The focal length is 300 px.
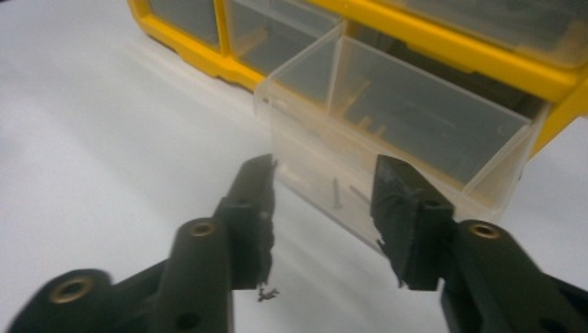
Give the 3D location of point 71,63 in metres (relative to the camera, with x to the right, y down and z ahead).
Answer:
(-0.234, -0.109, 0.315)

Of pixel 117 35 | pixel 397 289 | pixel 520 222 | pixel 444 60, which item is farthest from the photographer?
pixel 117 35

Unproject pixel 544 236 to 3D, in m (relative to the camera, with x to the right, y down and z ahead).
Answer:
(0.186, 0.052, 0.222)

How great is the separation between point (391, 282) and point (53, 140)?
0.955 ft

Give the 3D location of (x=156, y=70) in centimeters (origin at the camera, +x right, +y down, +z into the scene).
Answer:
(-14.5, -10.1, 31.6)

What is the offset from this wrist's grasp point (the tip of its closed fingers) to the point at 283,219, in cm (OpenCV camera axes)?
(-1.6, 3.3, 11.0)

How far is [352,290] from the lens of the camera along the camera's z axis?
195 mm

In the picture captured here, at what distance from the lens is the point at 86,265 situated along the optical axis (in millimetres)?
194

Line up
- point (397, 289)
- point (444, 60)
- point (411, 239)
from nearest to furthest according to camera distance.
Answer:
point (411, 239)
point (444, 60)
point (397, 289)

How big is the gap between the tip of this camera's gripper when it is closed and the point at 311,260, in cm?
10.9

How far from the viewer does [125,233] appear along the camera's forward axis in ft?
0.685

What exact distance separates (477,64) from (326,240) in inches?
5.54

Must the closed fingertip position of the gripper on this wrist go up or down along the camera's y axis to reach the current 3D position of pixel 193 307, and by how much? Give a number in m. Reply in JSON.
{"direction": "down", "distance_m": 0.018}

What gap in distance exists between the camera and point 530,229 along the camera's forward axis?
22.5 cm

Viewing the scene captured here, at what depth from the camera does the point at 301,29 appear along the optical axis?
0.201 metres

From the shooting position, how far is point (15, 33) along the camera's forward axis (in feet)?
1.117

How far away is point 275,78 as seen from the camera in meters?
0.160

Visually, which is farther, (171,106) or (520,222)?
(171,106)

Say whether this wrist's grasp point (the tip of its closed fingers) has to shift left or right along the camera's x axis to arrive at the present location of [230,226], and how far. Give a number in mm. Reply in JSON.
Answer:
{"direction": "left", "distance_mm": 25}

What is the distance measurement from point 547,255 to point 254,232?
0.786 ft

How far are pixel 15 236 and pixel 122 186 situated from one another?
71mm

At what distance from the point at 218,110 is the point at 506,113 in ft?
0.738

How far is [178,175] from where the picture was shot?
0.788ft

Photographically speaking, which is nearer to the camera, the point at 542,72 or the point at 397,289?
the point at 542,72

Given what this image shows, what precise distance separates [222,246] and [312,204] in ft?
0.547

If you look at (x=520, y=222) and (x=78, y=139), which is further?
(x=78, y=139)

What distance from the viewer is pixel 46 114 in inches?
10.65
